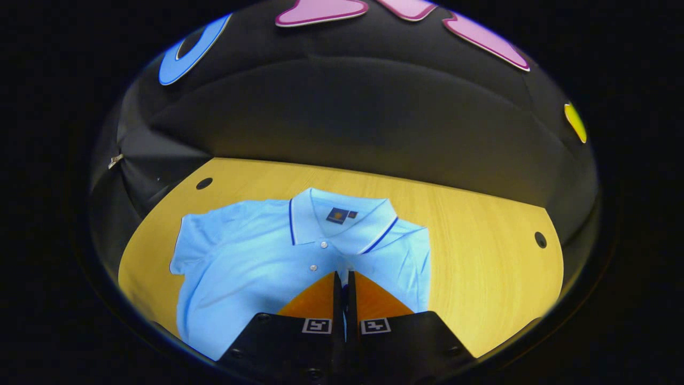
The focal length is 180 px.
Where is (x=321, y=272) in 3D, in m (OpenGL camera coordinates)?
(-0.026, -0.106, -0.191)

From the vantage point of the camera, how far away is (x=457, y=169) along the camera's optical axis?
0.279 meters

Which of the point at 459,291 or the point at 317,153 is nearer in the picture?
the point at 459,291

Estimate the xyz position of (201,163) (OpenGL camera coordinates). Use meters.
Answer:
(-0.532, 0.140, -0.471)

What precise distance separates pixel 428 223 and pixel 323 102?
27.7cm

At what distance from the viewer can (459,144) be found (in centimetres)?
22.8

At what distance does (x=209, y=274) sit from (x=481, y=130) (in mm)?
477

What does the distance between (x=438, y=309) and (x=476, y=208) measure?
0.809ft

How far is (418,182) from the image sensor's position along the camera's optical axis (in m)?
0.344

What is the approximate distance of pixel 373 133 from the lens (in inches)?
10.52

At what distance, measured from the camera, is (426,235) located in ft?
0.764

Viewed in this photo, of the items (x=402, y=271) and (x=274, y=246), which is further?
(x=274, y=246)

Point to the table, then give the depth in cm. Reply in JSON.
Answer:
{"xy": [481, 256], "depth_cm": 19.1}

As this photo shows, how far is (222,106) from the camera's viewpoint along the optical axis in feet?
0.812

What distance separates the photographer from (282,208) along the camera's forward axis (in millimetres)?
280

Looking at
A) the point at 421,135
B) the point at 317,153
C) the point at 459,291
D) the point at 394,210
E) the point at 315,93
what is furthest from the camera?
the point at 317,153

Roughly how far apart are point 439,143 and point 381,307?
0.277 m

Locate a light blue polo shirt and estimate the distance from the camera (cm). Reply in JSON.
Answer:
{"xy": [256, 262], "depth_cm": 19.7}

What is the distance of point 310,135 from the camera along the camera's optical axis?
301 millimetres

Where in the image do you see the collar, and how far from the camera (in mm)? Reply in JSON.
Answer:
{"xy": [336, 222], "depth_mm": 260}
